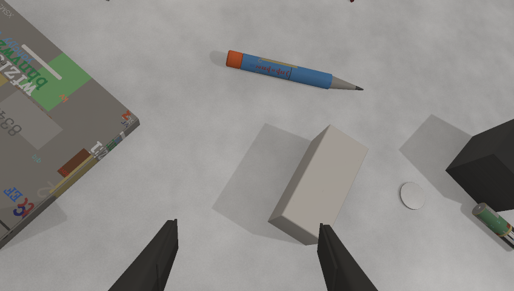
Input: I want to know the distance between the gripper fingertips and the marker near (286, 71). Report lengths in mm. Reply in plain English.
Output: 182 millimeters from the fingertips.
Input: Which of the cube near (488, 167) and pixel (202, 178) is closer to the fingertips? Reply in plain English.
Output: The nearer one: pixel (202, 178).
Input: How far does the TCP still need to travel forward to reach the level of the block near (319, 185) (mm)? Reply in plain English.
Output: About 89 millimeters along the axis.
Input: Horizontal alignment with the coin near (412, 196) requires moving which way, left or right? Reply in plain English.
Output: That's right.
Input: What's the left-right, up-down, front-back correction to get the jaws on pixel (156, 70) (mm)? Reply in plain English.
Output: That's 80 millimeters left, 54 millimeters up and 162 millimeters forward.
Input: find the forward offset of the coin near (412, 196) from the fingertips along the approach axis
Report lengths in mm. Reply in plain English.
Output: 137 millimeters ahead.
